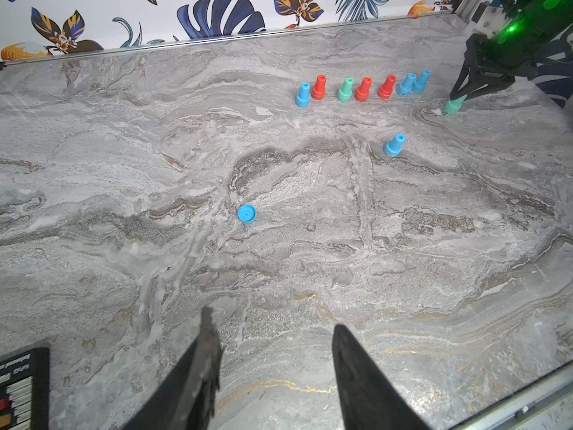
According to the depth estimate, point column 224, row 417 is 260 mm from the camera.
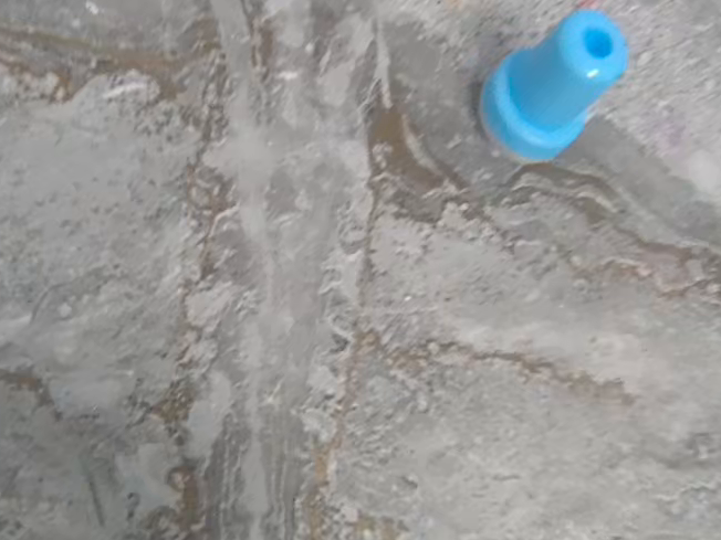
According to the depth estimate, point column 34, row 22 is 163 mm from the camera.
